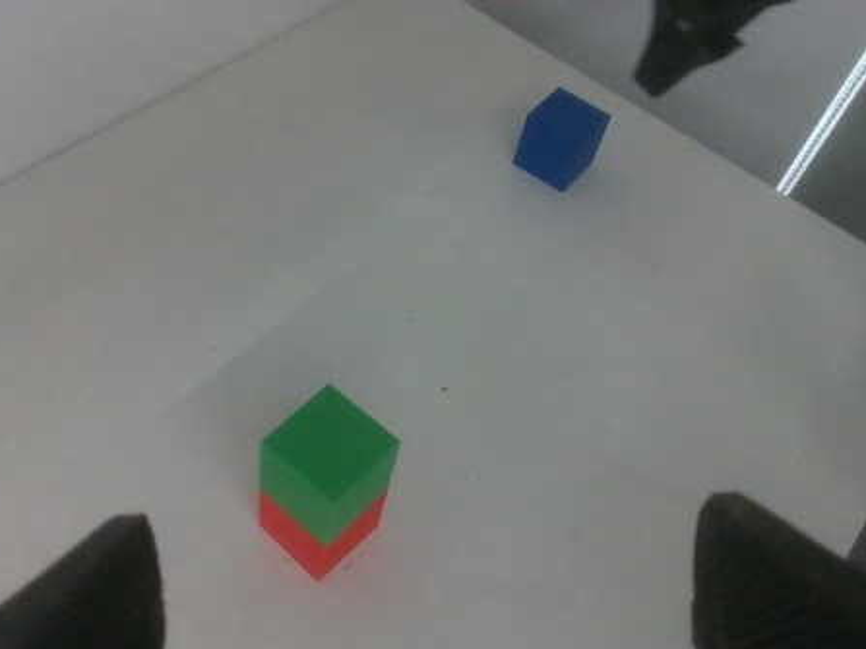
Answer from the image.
Operator: Is the green cube left or right of the gripper, and by how much? [cm]
Robot: I'd say 3.7 cm left.
Operator: would 10 cm of forward travel leave the gripper short of the green cube
(Y/N)
Robot: Y
